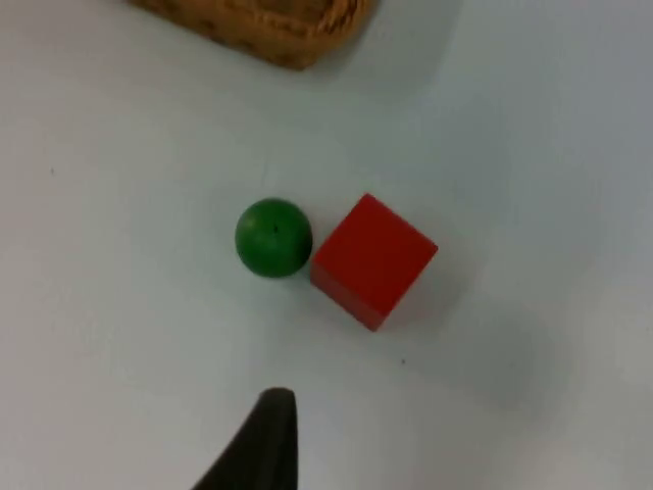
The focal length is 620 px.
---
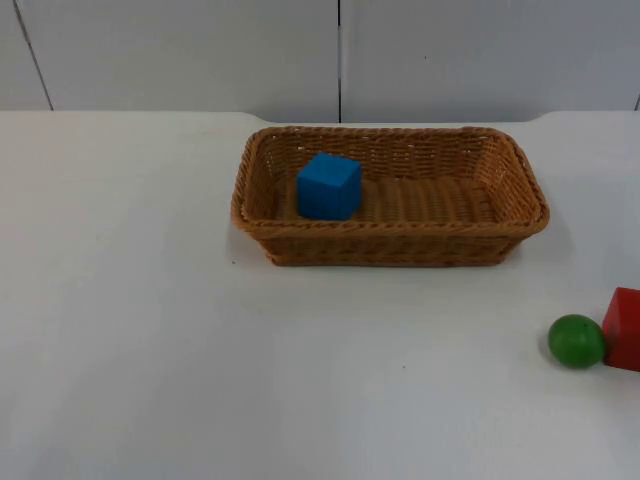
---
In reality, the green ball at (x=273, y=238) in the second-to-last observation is 0.043 meters wide.
